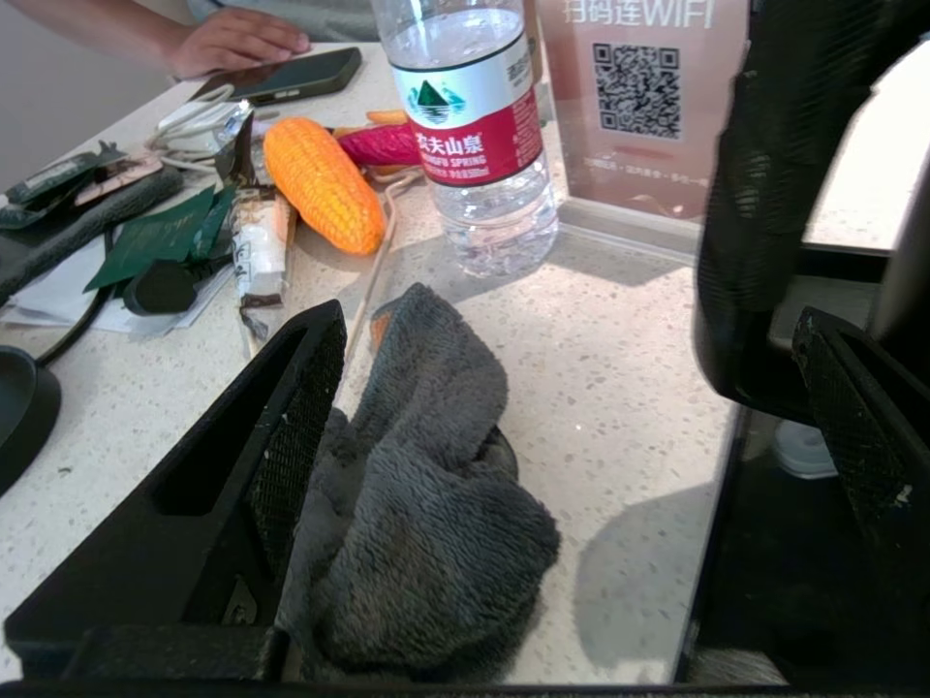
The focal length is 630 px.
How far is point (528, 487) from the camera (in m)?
0.254
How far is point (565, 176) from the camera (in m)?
0.361
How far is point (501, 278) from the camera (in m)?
0.345
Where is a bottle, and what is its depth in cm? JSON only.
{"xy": [455, 40], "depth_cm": 25.5}
